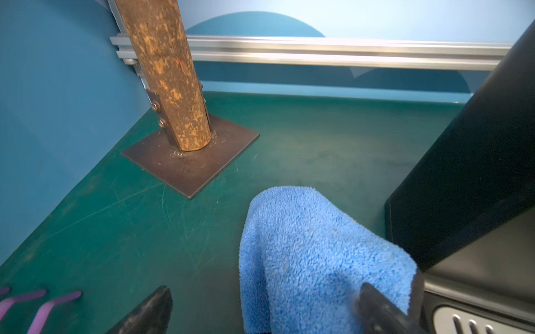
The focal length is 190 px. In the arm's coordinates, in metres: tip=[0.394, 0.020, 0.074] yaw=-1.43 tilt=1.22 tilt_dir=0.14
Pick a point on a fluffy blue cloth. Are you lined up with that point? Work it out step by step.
Fluffy blue cloth: pixel (312, 246)
Spot straight below the gripper: (266, 305)
Offset right in the picture ≈ 0.025 m
Offset up in the picture ≈ 0.012 m
Picture right, in the arm's axes = (cos(yaw), sin(yaw)) = (cos(-1.43), sin(-1.43)) = (0.140, -0.990)
Picture up, in the arm's axes = (-sin(yaw), cos(yaw)) = (0.990, 0.140)
Move = offset right × picture right + offset up × picture up = 0.025 × (0.140, -0.990) + 0.012 × (0.990, 0.140) = (0.015, -0.023) m
Goal = tip + move = (0.394, 0.020) + (0.015, -0.023) = (0.409, -0.003) m
Length of the move = √(0.015² + (-0.023)²) = 0.027 m
Lined up (within 0.02 m)? 0.027 ≥ 0.02, so no
